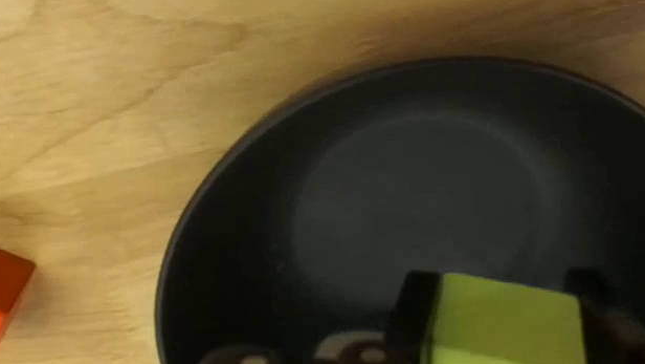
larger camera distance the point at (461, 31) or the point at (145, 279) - The point at (145, 279)
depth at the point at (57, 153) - 27.2 cm
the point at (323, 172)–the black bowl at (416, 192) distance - 3.5 cm
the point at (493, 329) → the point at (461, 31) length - 13.5 cm
